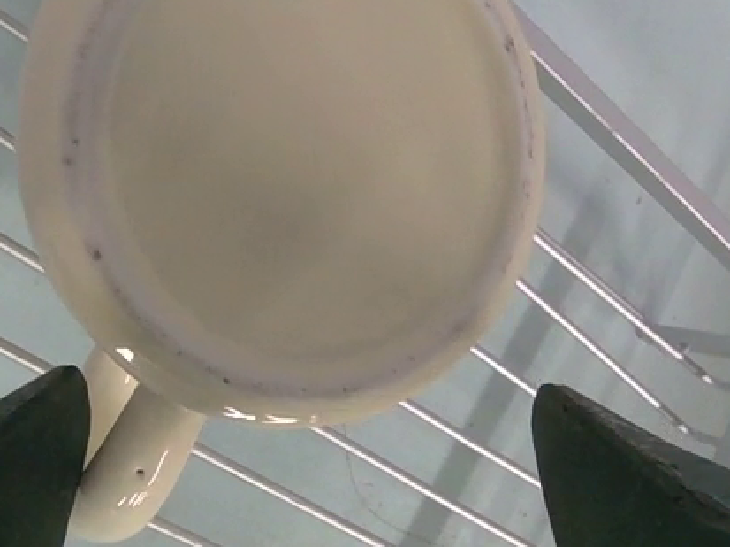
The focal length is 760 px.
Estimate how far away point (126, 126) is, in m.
0.120
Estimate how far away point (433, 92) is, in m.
0.140
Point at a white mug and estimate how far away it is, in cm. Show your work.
Pixel: (280, 131)
Endpoints: (31, 228), (543, 154)
Size in the image = √((543 − 31)² + (228 − 154)²) = 517 px
True size ≈ 9.7 cm
Depth = focal length × true size / size in the image = 760 × 9.7 / 517 = 14.3 cm
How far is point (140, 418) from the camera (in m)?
0.148
